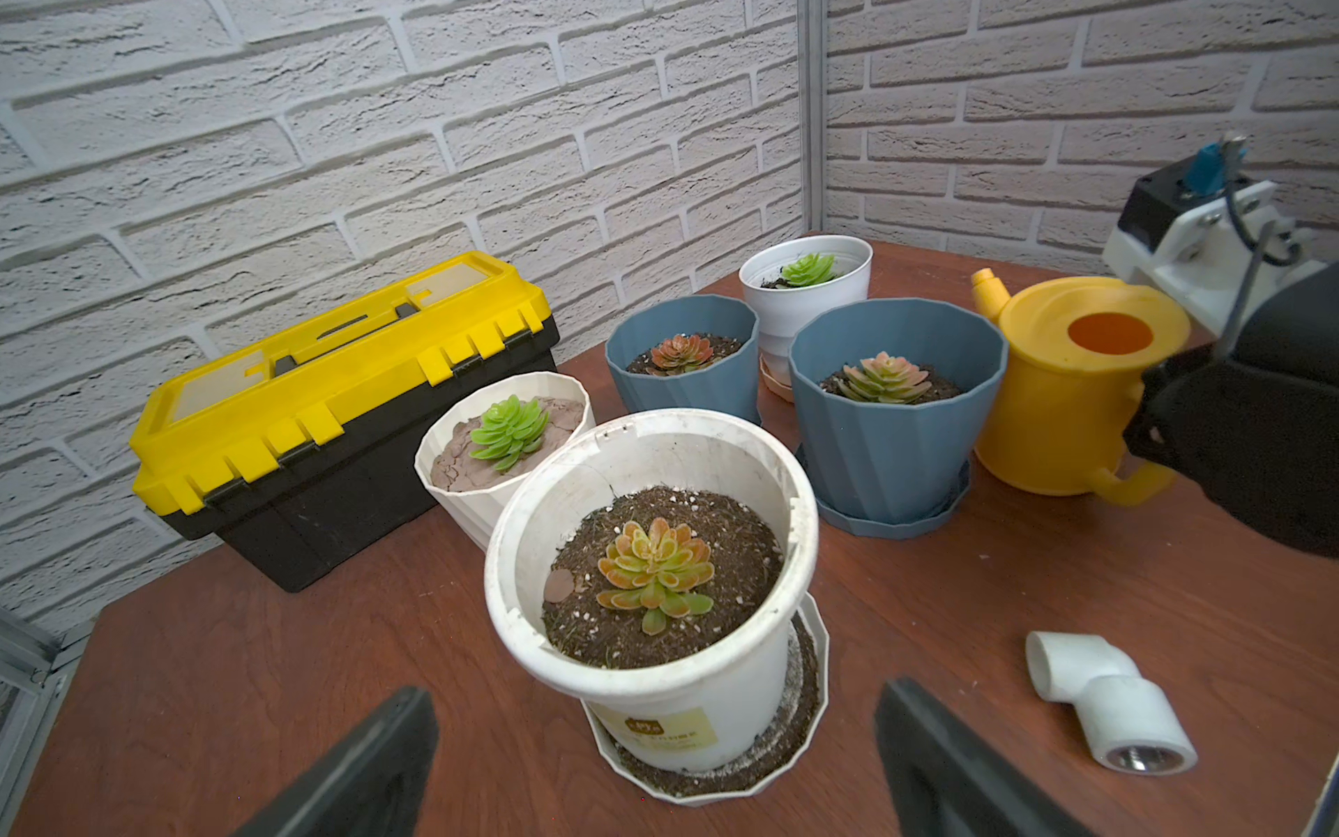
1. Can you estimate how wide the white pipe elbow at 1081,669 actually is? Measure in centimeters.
About 3.6 cm.
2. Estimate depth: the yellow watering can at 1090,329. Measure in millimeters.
About 303 mm.
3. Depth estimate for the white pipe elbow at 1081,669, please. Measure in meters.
About 0.244 m.
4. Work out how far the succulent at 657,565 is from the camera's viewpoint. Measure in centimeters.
About 24.1 cm.
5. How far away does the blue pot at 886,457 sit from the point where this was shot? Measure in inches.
About 12.2 in.
